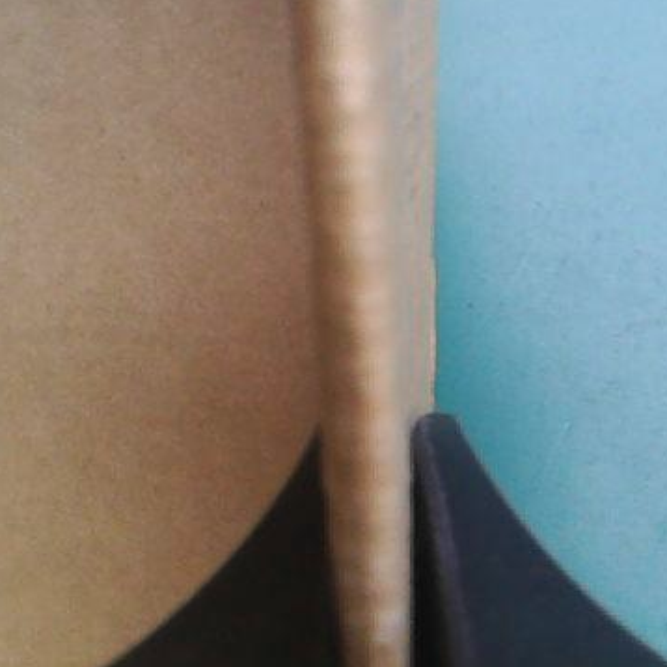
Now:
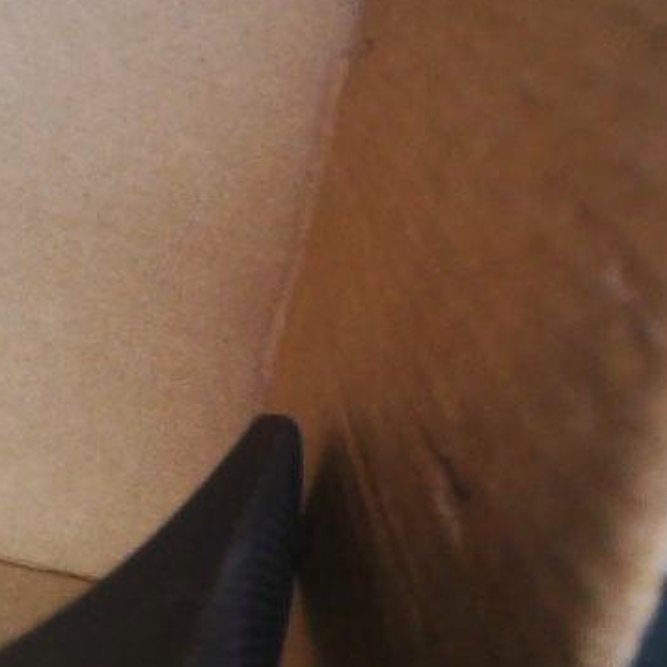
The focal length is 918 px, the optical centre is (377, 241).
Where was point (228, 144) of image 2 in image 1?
hidden
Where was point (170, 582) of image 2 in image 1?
on the gripper
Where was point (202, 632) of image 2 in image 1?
on the gripper
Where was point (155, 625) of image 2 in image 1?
on the gripper
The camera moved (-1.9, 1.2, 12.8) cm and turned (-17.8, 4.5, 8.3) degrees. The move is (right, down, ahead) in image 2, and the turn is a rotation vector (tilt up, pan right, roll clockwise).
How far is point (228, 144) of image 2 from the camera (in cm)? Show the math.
Same point in image 1: hidden, so can't triangulate
Depth by eye ≈ 18.2 cm
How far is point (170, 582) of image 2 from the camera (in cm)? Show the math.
Same point in image 1: it moves with the camera, so can't triangulate
Depth by eye ≈ 8.0 cm
